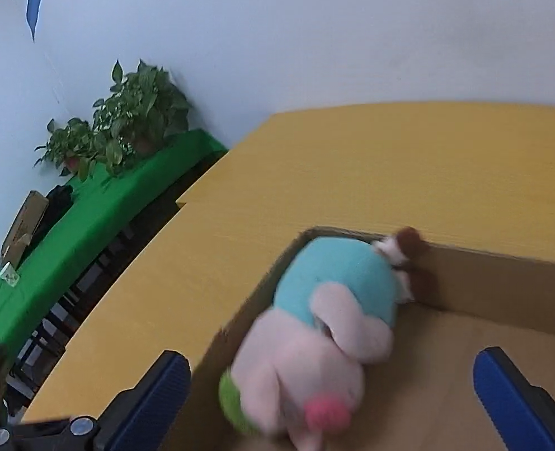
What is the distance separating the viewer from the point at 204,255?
550 mm

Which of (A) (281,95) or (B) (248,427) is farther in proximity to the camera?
(A) (281,95)

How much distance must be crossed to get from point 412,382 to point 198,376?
0.179 m

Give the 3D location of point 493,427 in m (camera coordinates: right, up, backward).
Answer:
(0.160, -0.154, -0.189)

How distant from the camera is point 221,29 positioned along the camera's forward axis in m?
0.871

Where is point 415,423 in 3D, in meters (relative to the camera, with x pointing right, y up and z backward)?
(0.105, -0.157, -0.223)

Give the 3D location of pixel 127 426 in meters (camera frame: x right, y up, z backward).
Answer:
(-0.040, -0.049, -0.071)

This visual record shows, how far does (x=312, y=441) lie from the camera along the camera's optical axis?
0.724 feet

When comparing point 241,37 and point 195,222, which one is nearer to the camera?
point 195,222

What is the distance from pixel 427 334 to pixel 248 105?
3.018 feet

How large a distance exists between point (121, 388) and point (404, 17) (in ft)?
2.703

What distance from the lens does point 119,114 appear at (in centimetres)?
106.4

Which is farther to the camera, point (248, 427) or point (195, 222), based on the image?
point (195, 222)

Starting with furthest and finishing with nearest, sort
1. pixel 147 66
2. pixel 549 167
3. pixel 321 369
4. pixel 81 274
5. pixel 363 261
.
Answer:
pixel 147 66 → pixel 81 274 → pixel 549 167 → pixel 363 261 → pixel 321 369

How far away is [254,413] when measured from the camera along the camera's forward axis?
210 mm

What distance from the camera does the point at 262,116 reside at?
1.030m

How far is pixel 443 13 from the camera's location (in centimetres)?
52.7

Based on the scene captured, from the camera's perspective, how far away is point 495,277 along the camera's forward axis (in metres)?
0.236

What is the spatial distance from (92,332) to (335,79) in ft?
2.528

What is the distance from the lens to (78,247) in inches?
36.86

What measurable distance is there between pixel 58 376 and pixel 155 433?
587 mm

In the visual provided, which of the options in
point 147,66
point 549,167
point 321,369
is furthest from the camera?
point 147,66

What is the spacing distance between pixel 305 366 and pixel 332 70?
2.465 feet
